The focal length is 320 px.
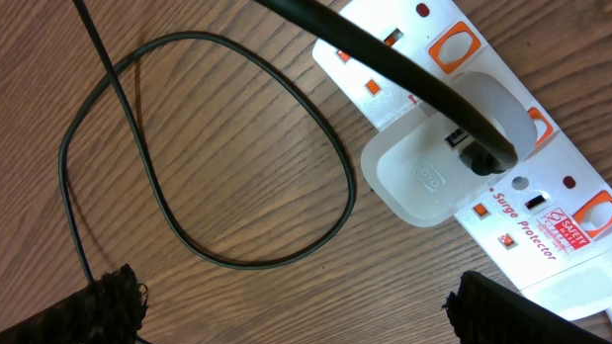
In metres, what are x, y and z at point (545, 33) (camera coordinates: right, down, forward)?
(0.120, -0.069, 0.159)

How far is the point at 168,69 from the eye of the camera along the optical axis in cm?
21.7

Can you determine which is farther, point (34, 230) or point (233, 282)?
point (34, 230)

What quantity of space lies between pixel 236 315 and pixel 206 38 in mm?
221

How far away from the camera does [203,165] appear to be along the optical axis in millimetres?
235

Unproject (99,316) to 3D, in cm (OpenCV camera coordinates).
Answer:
(-4.8, 3.4, 7.4)

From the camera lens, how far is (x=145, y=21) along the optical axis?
210mm

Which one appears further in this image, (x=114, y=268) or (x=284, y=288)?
(x=114, y=268)

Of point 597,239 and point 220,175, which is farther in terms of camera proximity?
point 220,175

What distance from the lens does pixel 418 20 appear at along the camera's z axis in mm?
150

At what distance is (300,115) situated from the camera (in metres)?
0.204

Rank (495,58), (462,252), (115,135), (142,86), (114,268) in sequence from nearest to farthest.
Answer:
(495,58)
(462,252)
(142,86)
(115,135)
(114,268)

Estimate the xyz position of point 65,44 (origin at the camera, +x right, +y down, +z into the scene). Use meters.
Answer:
(-0.177, -0.094, 0.232)

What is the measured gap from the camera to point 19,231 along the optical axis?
1.034ft

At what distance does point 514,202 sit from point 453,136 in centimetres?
6.4

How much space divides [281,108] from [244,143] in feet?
0.122

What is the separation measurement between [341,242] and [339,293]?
0.142 feet

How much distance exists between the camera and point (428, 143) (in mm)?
132

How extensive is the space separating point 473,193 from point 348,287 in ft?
0.432

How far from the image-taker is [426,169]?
13.6cm

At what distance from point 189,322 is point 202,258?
77mm

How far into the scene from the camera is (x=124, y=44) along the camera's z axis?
0.220m

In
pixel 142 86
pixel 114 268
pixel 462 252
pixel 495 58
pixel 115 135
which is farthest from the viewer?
pixel 114 268
